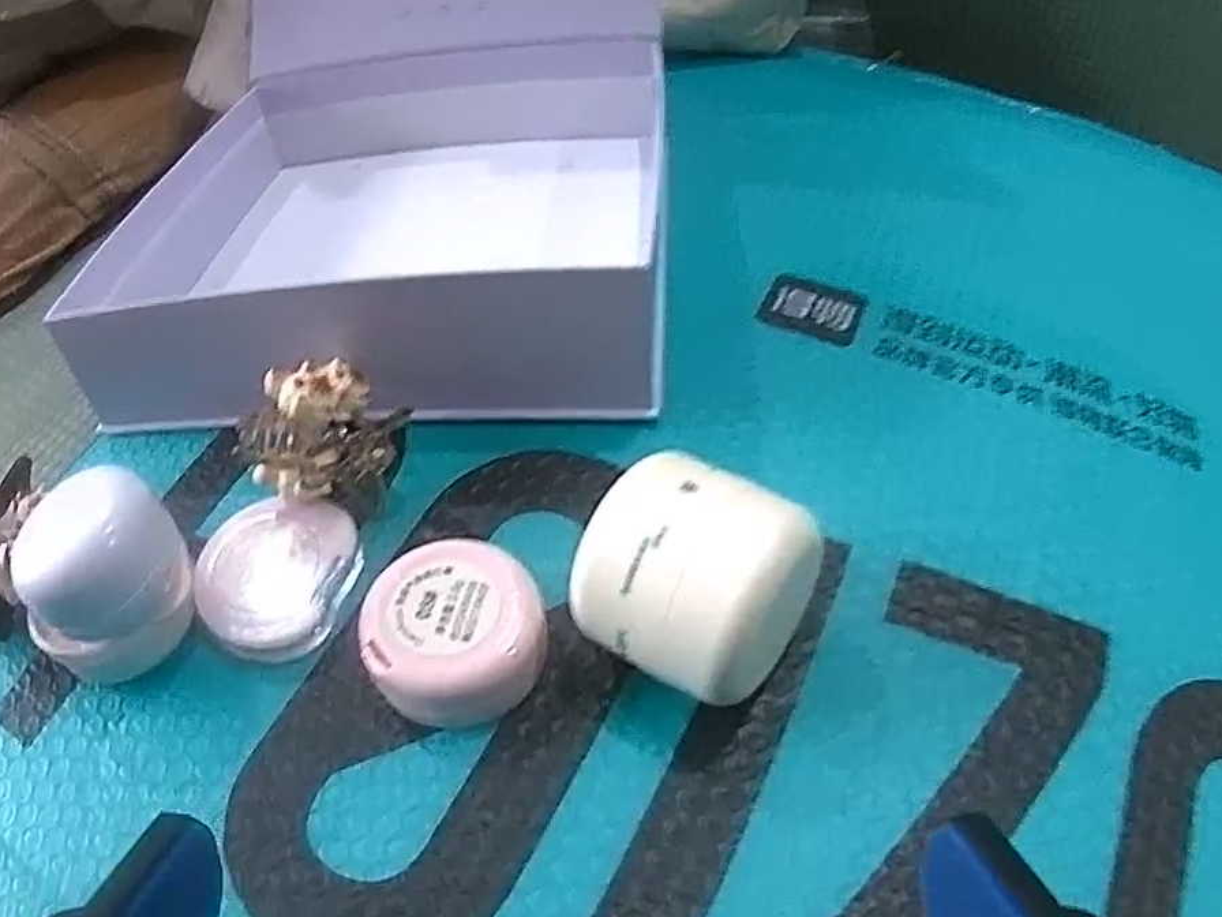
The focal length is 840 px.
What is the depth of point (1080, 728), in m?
0.197
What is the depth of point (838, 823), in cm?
19.2
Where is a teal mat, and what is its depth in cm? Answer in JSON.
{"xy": [1056, 504], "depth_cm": 24.1}
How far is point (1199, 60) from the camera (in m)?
0.352
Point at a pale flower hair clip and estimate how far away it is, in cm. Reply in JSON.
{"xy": [319, 435], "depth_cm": 23.7}
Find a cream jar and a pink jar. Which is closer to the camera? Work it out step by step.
Cream jar: at (694, 579), depth ≈ 18.2 cm
Pink jar: at (456, 633), depth ≈ 21.0 cm
Comparison: 18.2 < 21.0
Closer to the camera: cream jar
